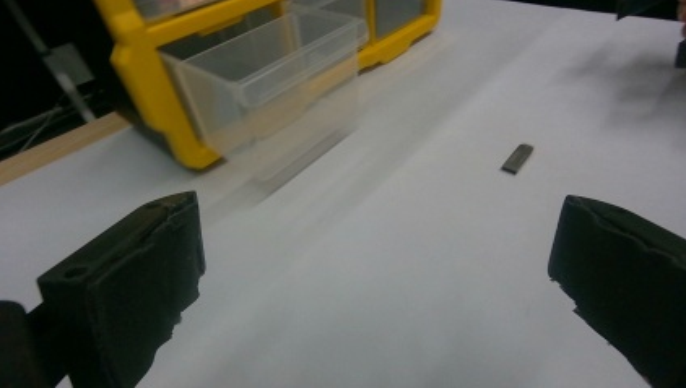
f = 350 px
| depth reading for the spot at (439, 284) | 8.4 inches. |
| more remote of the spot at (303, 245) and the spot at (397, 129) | The spot at (397, 129). |
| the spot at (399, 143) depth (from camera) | 12.5 inches. |
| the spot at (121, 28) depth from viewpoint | 8.8 inches. |
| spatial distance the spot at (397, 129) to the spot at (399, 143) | 0.9 inches. |
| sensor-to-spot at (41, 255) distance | 10.3 inches. |
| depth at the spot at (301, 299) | 8.5 inches. |
